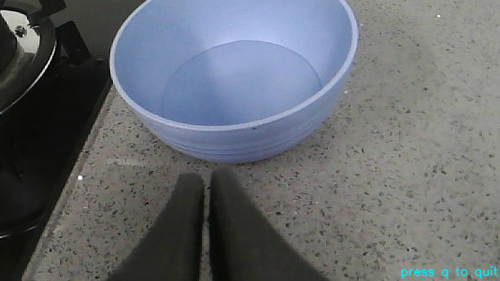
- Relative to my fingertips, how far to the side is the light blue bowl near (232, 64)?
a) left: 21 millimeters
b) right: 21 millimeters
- b
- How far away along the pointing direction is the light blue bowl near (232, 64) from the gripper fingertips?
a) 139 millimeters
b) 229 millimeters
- b
